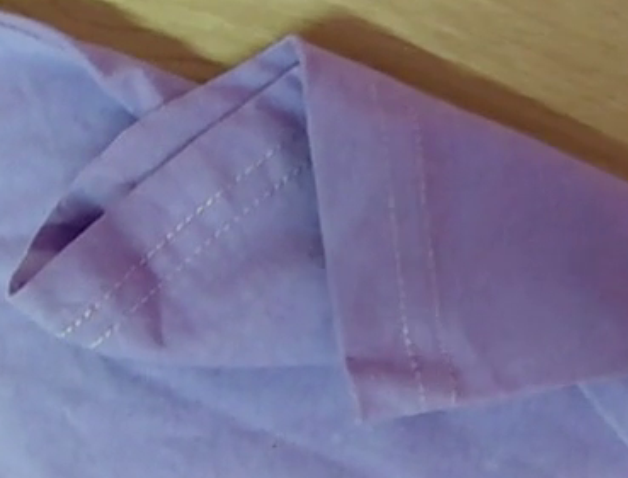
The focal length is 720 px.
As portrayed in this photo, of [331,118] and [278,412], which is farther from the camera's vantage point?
[278,412]

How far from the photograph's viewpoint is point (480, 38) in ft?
0.515

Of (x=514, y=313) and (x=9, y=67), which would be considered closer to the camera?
(x=514, y=313)

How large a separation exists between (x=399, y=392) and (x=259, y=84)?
0.243 feet

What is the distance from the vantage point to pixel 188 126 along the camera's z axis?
6.21 inches

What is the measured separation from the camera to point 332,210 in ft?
0.488

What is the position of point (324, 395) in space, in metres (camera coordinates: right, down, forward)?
(0.002, 0.037, 0.168)

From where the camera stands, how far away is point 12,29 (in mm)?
177

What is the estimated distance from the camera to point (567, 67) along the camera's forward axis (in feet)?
0.505

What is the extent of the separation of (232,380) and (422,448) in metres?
0.049

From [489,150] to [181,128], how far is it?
0.067 metres

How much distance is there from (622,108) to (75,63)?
0.441ft

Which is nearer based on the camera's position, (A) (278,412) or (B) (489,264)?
(B) (489,264)

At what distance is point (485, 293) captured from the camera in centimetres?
14.6

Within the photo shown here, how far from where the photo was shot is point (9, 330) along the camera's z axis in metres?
0.181

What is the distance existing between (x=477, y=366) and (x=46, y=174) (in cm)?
11.7

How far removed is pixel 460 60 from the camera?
0.519 feet

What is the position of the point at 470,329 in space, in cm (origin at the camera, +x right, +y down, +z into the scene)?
(3.2, 1.8, 14.6)

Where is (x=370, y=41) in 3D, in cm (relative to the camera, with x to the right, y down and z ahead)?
(1.2, -4.6, 16.1)

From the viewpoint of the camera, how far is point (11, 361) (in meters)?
0.182

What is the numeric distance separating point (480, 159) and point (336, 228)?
0.109 ft
